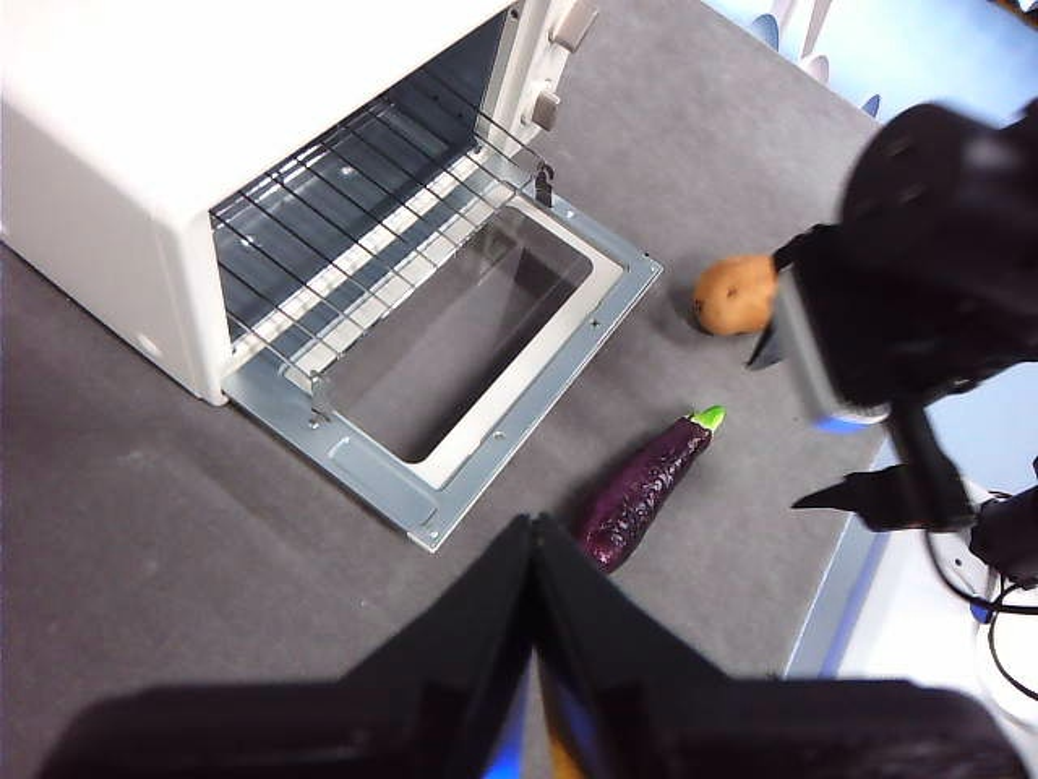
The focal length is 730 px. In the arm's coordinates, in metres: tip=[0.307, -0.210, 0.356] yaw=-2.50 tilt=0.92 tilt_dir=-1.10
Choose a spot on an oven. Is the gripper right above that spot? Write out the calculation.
Oven: pixel (164, 146)
Spot straight below the gripper: (400, 755)
Error right in the image ~ -0.130 m
Error up in the image ~ 0.211 m
Image right, in the arm's axes = (cos(yaw), sin(yaw)) = (cos(-2.50), sin(-2.50)) = (-0.801, -0.598)
Image up, in the arm's axes = (-sin(yaw), cos(yaw)) = (0.598, -0.801)
Move = error right * image right + error up * image up = -0.130 * (-0.801, -0.598) + 0.211 * (0.598, -0.801) = (0.230, -0.091) m
Target = tip + move = (0.307, -0.210) + (0.230, -0.091) = (0.537, -0.301) m
Length of the move = sqrt(0.230**2 + (-0.091)**2) = 0.247 m
Lined up (within 0.02 m)? 0.247 >= 0.02, so no
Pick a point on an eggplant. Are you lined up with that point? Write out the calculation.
Eggplant: pixel (644, 489)
Spot straight below the gripper: (400, 755)
Error right in the image ~ 0.146 m
Error up in the image ~ 0.158 m
Image right, in the arm's axes = (cos(yaw), sin(yaw)) = (cos(-2.50), sin(-2.50)) = (-0.801, -0.598)
Image up, in the arm's axes = (-sin(yaw), cos(yaw)) = (0.598, -0.801)
Move = error right * image right + error up * image up = 0.146 * (-0.801, -0.598) + 0.158 * (0.598, -0.801) = (-0.022, -0.214) m
Target = tip + move = (0.307, -0.210) + (-0.022, -0.214) = (0.285, -0.424) m
Length of the move = sqrt((-0.022)**2 + (-0.214)**2) = 0.215 m
Lined up (within 0.02 m)? 0.215 >= 0.02, so no
